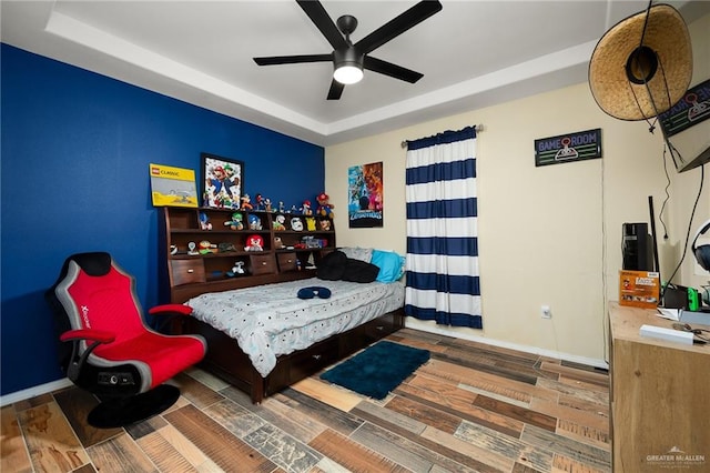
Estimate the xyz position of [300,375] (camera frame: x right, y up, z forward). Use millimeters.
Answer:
(-436, -1105, 2311)

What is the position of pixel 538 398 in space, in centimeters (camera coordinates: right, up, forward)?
(129, -114, 205)

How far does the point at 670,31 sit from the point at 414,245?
103 inches

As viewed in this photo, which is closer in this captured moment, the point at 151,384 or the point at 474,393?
the point at 151,384

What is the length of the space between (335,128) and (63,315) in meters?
3.28

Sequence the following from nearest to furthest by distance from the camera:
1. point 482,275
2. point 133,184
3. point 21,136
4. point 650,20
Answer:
1. point 650,20
2. point 21,136
3. point 133,184
4. point 482,275

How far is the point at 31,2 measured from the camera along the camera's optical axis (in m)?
1.71

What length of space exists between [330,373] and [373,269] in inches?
53.4

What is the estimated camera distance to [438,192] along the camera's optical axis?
11.1 ft

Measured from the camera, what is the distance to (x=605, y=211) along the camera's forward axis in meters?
2.53

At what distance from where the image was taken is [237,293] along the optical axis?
8.75 ft

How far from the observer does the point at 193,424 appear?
179cm

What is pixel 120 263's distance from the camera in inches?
101

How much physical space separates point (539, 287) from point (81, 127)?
4266 millimetres

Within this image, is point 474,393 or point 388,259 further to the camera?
point 388,259

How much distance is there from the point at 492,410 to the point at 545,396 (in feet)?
1.57

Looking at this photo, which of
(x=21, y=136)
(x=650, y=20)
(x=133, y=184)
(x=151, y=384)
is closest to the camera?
(x=650, y=20)

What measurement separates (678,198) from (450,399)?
2.19 meters

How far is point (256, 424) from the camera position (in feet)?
5.88

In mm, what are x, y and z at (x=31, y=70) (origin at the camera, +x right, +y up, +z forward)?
(-2381, 1221, 2143)

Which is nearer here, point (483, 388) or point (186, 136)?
point (483, 388)

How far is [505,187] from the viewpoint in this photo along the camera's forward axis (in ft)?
9.88

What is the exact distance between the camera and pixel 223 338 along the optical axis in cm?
221
